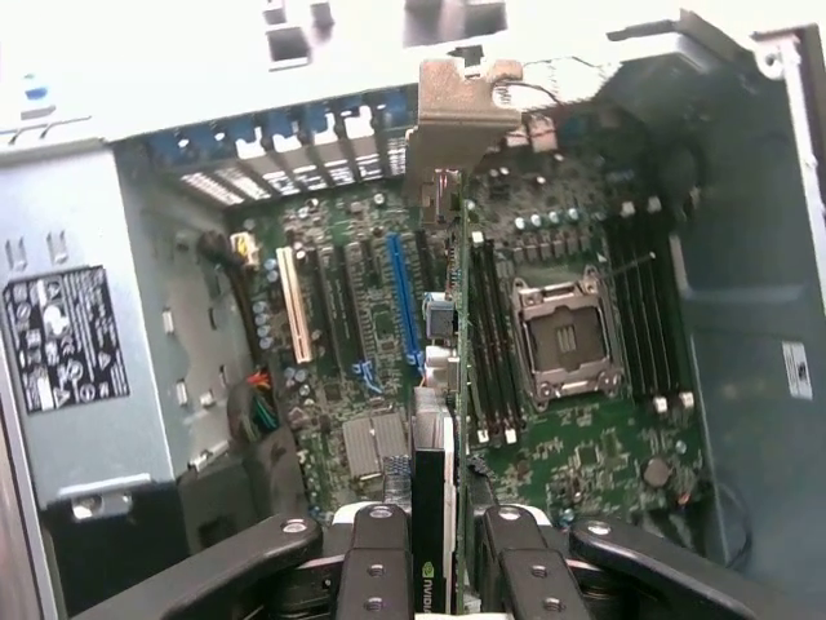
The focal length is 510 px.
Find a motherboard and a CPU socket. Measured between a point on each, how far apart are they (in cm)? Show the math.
Motherboard: at (584, 419), depth: about 39.0 cm
CPU socket: at (565, 341), depth: about 38.7 cm
Offset across the image: about 6.2 cm
Depth offset = 39.0 - 38.7 = 0.3 cm
Total distance = sqrt(offset across the image^2 + depth offset^2) = sqrt(6.2^2 + 0.3^2) = 6.2 cm
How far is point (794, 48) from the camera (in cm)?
23.9
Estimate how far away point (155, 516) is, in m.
0.241
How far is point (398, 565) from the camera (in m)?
0.085
